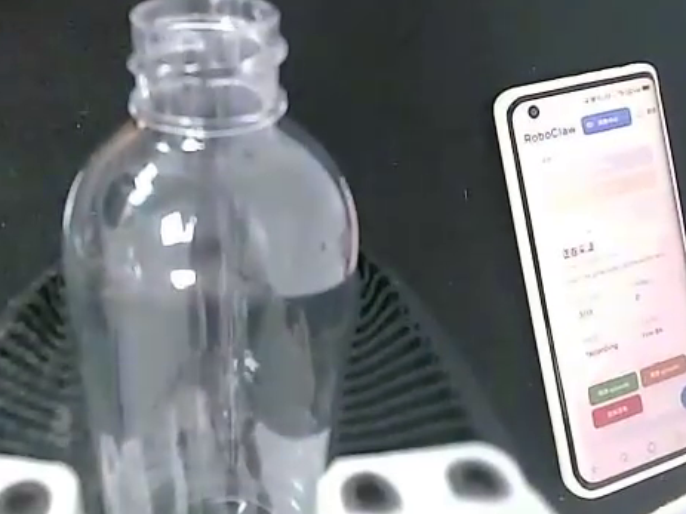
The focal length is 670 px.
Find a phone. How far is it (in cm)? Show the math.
Position in the image: (605, 265)
Edges: (571, 76), (647, 477)
Span in the image = sqrt((647 - 571)**2 + (477 - 76)**2) = 408 px
Real span ~ 16.6 cm
Depth = focal length * real span / span in the image = 670 * 16.6 / 408 = 27.3 cm
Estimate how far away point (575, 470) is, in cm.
26.5
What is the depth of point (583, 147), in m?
0.27
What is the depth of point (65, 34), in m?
0.22
